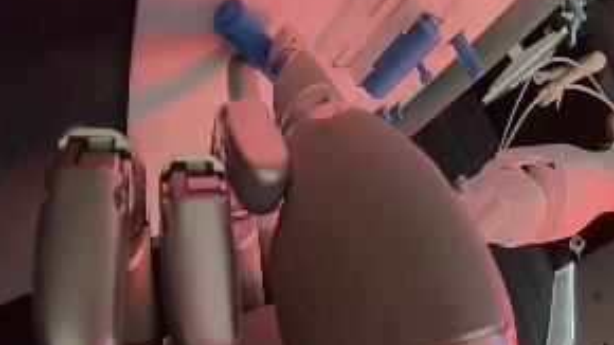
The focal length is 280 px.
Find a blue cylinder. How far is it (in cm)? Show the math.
Position in the image: (409, 49)
Edge pixels: (367, 92), (434, 24)
Apparent span = √((434 - 367)² + (92 - 24)²) = 95 px
Actual span ≈ 6.0 cm
Distance = focal length · actual span / apparent span = 280 · 6.0 / 95 = 17.7 cm
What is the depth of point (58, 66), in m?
0.09
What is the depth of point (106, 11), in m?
0.09
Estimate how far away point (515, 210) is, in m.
0.30
